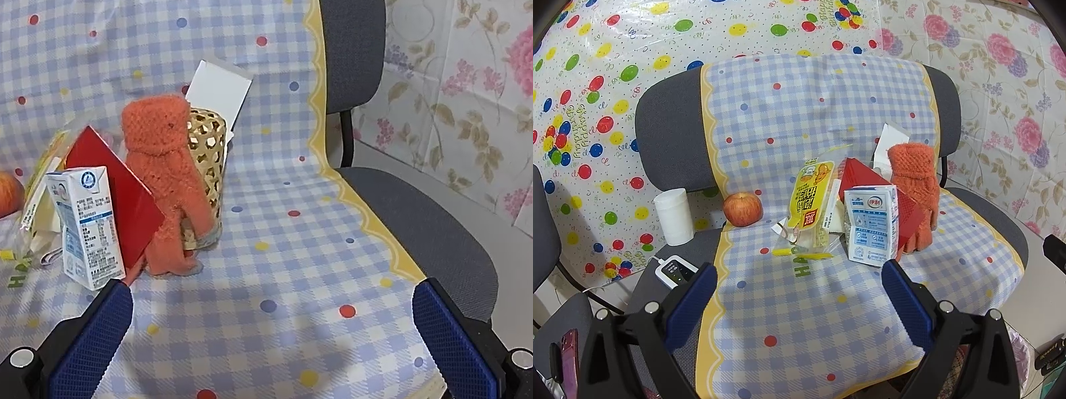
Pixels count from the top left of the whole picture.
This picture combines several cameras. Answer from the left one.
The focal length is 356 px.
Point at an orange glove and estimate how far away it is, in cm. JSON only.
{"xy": [166, 173], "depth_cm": 29.0}
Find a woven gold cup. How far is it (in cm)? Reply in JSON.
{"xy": [207, 150], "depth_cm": 33.7}
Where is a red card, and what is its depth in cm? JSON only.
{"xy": [118, 184], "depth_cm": 29.3}
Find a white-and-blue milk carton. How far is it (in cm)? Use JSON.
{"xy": [87, 230], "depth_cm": 26.1}
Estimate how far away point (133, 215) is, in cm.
29.0
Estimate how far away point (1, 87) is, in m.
0.37
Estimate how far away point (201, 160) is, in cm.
33.4
